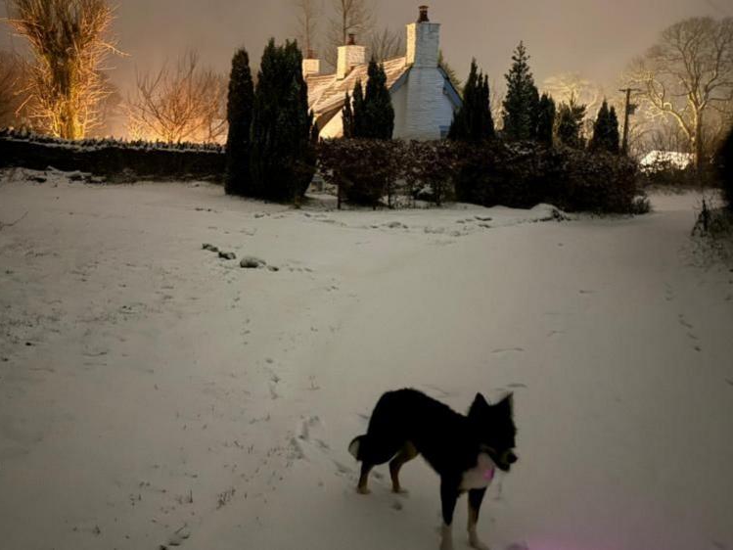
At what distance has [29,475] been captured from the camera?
350 cm

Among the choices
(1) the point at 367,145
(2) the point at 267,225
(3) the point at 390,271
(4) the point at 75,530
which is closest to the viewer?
(4) the point at 75,530

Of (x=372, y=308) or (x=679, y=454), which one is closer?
(x=679, y=454)

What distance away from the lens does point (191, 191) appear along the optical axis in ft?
61.1

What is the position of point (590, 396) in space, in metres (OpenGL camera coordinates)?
(2.14, -1.17, -5.27)

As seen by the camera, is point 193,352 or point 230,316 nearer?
point 193,352

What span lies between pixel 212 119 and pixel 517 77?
21492 mm

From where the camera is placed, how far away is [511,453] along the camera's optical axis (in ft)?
9.00

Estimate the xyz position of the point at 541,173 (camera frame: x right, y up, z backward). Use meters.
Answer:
(5.12, 2.98, -16.06)

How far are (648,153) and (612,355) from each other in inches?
1260

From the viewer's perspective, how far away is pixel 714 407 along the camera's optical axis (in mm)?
5012

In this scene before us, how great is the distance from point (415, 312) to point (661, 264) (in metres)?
3.93

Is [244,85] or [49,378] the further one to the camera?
[244,85]

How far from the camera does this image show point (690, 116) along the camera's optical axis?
38.1 m

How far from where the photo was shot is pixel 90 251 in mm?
8659

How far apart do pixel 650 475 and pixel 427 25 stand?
914 inches

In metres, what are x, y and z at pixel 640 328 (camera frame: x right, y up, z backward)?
(3.22, -0.63, -6.53)

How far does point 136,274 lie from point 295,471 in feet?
16.6

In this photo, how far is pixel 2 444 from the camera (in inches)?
147

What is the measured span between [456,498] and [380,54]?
5110cm

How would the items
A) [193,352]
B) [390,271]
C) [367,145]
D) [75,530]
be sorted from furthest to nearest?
[367,145] > [390,271] > [193,352] > [75,530]

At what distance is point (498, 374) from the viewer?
18.8 ft

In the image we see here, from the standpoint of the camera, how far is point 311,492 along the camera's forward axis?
12.3ft
